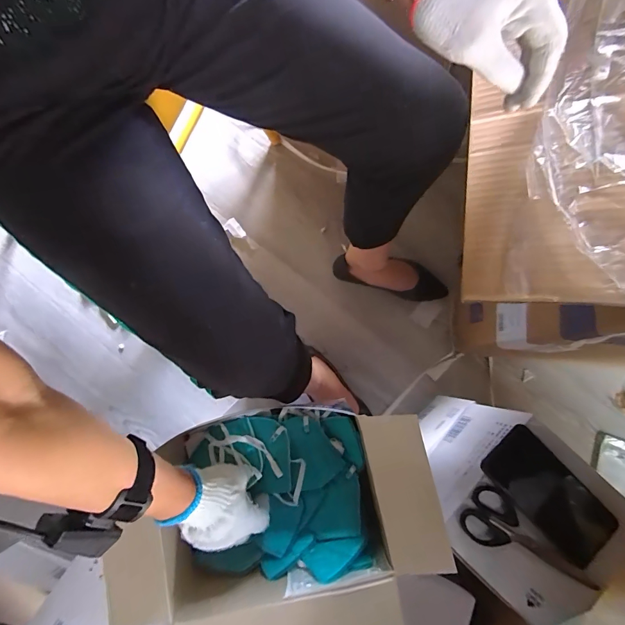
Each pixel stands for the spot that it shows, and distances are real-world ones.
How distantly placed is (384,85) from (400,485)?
0.445 m

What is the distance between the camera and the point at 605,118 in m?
0.319

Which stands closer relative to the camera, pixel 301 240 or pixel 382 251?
pixel 382 251

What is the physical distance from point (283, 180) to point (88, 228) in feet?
2.028

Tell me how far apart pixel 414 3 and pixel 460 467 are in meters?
0.509

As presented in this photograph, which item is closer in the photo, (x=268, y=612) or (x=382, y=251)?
(x=268, y=612)

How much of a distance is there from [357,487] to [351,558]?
8.7 cm

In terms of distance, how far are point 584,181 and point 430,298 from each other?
529 mm

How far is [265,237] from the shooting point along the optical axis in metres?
0.865

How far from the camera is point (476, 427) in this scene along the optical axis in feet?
1.793

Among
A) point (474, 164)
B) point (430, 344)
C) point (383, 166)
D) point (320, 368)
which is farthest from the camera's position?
point (430, 344)

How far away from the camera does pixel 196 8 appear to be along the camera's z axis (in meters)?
0.364

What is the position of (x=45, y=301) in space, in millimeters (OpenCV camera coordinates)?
(-626, -25, 850)

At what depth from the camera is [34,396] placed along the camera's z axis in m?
0.262

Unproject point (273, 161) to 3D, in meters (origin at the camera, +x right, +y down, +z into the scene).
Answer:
(-0.098, -0.377, 0.904)

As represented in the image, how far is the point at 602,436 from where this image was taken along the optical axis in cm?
80.4

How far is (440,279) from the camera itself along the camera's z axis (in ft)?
2.766

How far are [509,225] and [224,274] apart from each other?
10.81 inches

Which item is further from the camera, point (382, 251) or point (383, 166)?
point (382, 251)

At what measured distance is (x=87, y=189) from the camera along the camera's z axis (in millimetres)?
345

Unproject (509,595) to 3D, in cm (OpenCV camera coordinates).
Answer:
(23.5, 33.7, 43.3)

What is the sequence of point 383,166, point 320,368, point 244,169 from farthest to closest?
point 244,169 > point 320,368 > point 383,166

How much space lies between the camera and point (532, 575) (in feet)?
1.393
